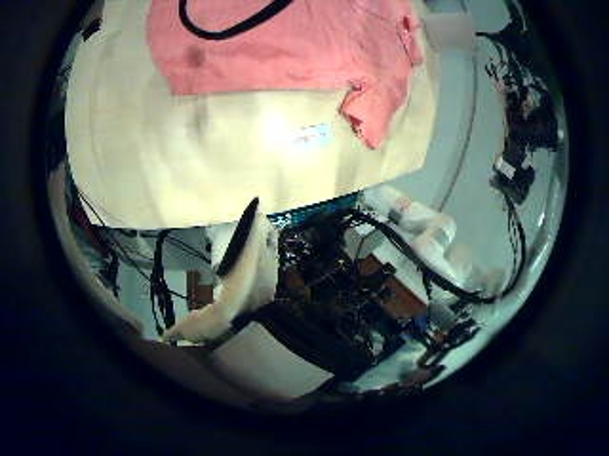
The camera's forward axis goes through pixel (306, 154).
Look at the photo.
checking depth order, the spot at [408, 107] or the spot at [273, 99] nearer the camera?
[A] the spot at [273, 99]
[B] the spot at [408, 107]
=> A
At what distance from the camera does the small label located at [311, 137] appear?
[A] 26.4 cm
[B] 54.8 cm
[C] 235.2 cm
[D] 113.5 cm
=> A
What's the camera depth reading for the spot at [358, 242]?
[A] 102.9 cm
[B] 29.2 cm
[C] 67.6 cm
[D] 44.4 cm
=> A
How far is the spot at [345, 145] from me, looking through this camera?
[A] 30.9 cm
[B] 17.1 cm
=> A
